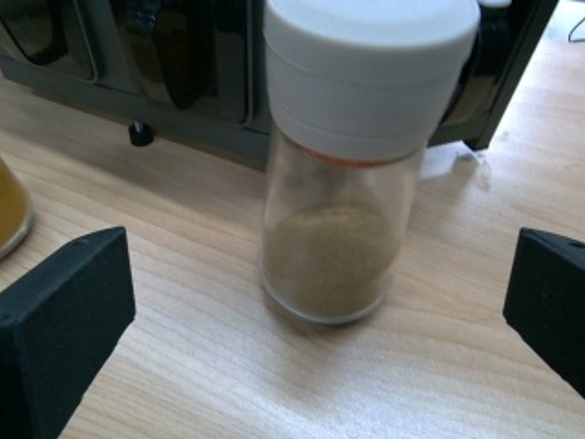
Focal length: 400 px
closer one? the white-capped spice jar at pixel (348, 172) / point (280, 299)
When the white-capped spice jar at pixel (348, 172) and point (280, 299) are compared by distance to the camera, the closer is the white-capped spice jar at pixel (348, 172).
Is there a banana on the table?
No, there is no banana
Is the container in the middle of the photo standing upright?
Yes, it is upright
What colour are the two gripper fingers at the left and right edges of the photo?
Black
